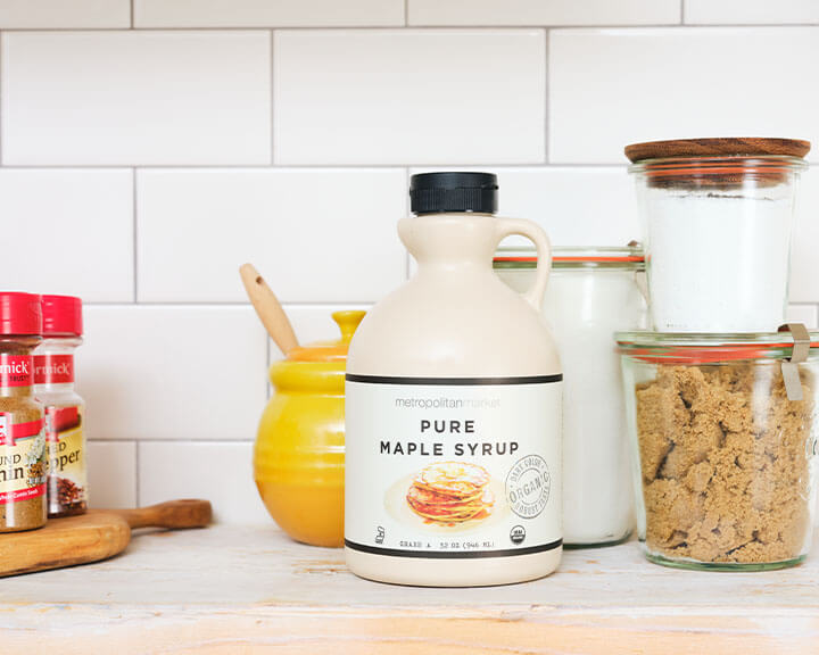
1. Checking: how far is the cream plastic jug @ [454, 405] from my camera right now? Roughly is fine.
73 cm or so.
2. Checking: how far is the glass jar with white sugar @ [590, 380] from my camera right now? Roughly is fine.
83 cm or so.
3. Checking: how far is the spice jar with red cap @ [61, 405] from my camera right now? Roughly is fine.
85 cm or so.
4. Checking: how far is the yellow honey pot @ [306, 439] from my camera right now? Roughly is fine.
83 cm or so.
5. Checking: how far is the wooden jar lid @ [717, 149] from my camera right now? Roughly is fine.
78 cm or so.
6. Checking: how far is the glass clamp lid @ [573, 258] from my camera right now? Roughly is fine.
82 cm or so.
